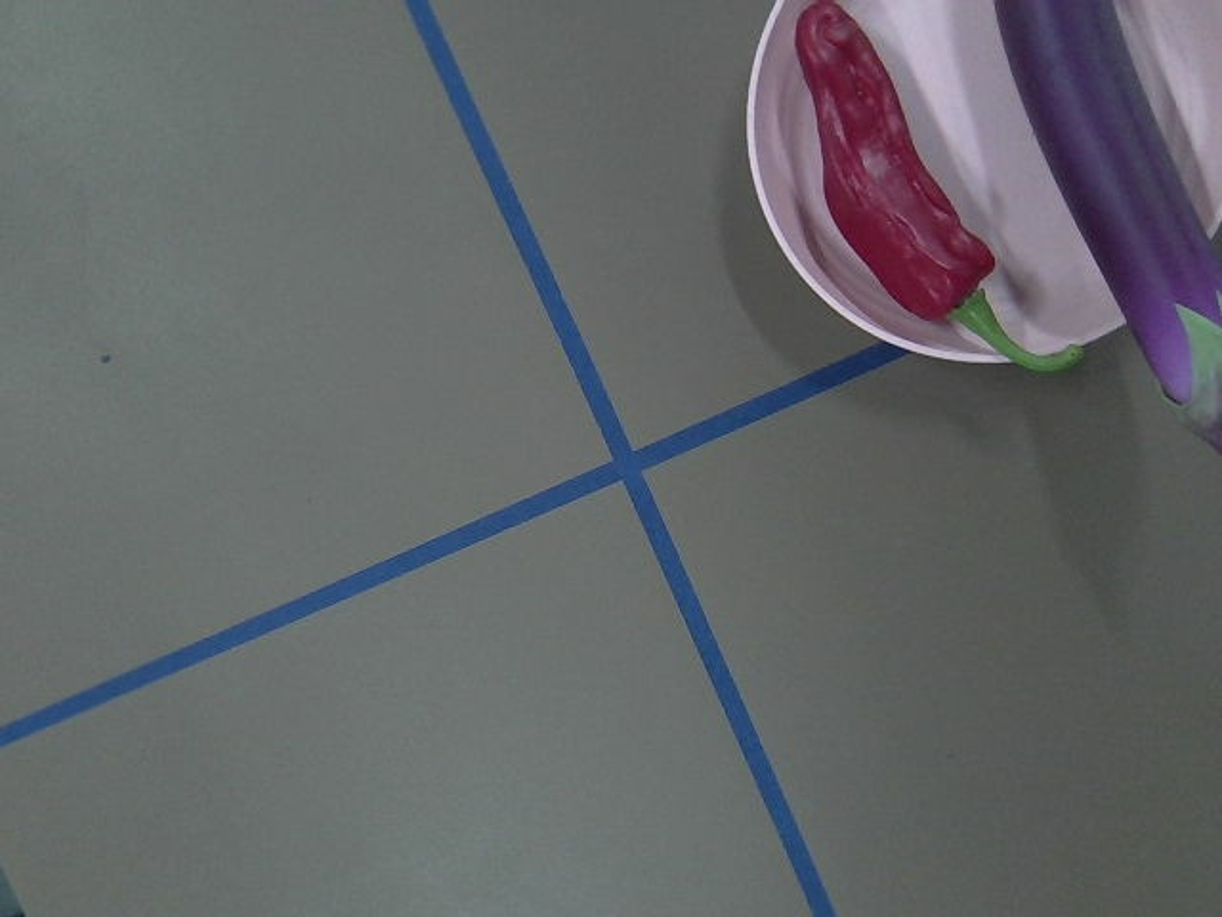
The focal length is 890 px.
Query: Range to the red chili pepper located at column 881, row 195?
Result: 359 millimeters
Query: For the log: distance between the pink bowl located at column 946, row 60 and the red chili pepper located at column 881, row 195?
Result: 77 millimeters
